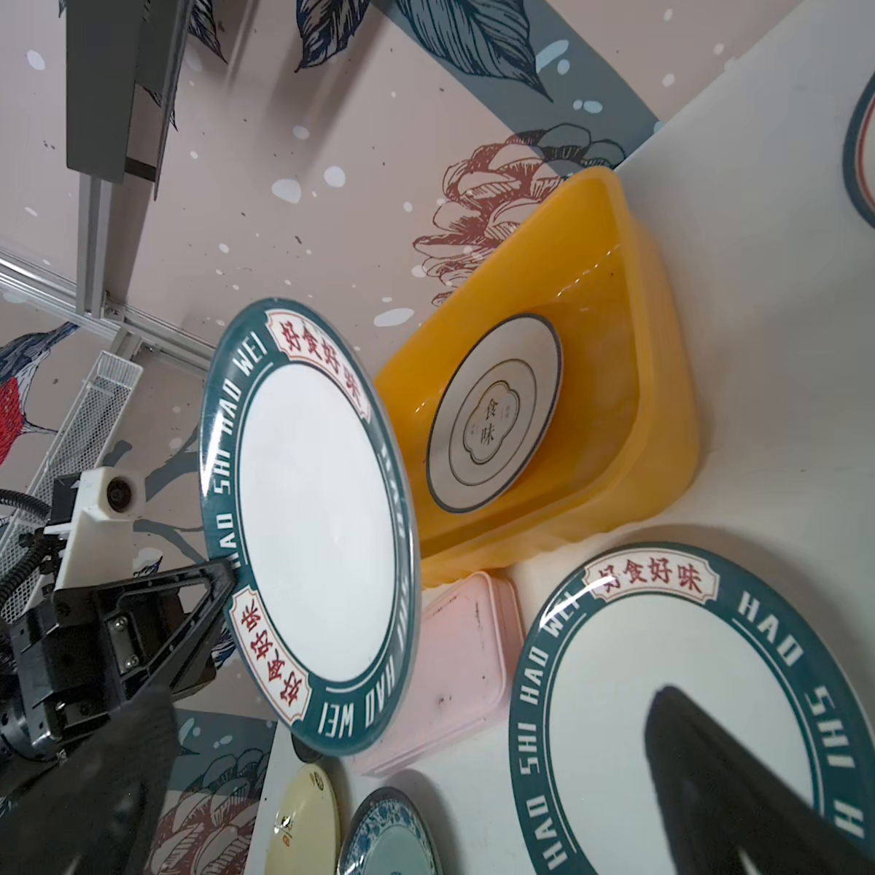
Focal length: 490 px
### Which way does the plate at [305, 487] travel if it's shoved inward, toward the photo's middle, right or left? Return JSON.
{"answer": "right"}

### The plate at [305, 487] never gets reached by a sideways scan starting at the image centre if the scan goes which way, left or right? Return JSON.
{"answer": "right"}

